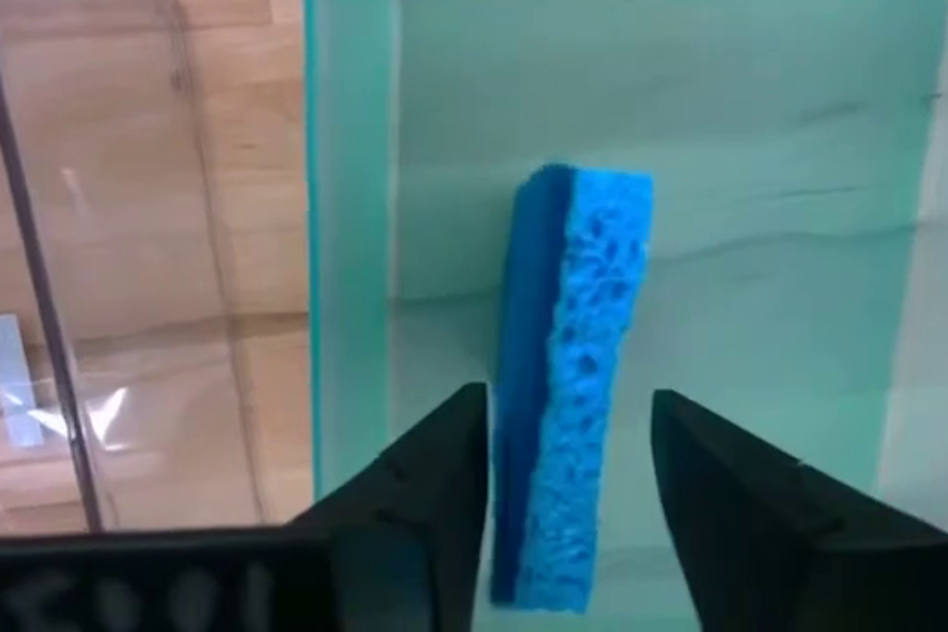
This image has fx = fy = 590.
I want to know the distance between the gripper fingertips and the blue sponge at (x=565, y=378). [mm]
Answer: 28
